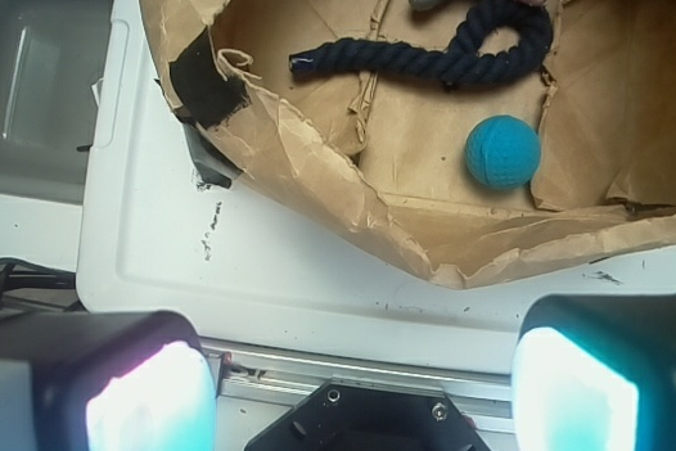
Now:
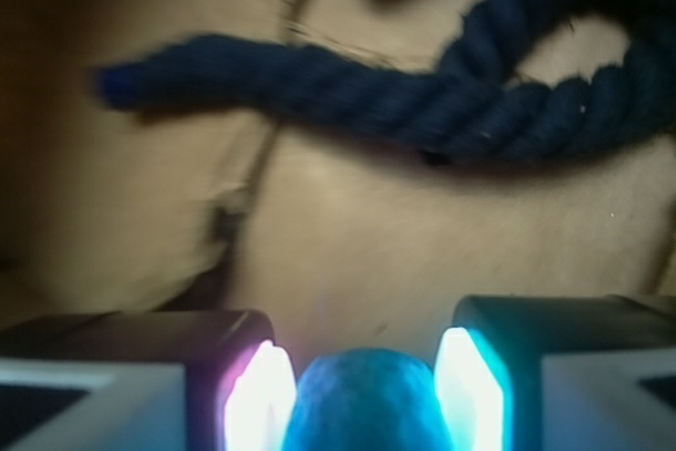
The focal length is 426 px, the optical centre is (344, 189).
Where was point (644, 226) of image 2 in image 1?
[530, 108]
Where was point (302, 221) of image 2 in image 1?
[393, 121]
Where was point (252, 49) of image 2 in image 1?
[376, 44]
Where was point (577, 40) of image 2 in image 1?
[499, 37]
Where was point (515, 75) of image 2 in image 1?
[480, 51]
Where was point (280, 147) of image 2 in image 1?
[378, 88]
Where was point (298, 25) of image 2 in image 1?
[380, 33]
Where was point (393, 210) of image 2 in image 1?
[433, 112]
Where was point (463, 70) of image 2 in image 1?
[460, 50]
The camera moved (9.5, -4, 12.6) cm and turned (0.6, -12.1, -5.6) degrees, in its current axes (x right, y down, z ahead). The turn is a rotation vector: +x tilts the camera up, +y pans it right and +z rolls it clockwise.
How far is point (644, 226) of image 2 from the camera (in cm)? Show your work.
In image 1: (530, 108)
Lens distortion: too large to triangulate
Estimated depth ≈ 9.3 cm
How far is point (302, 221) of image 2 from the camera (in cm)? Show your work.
In image 1: (393, 121)
Lens distortion: small
With the camera's turn undone = (393, 121) rotated by (-0.6, 12.1, 5.6) degrees = (494, 132)
Shift in x = 494 - 302 = 192 px
Pixels from centre = 494 - 344 = 150 px
Depth = (focal length × move right - pixels from centre × move ahead) / shift = (426 × 9.5 - 150 × 12.6) / 192 = (4047 - 1890) / 192 = 2157 / 192 = 11.2 cm
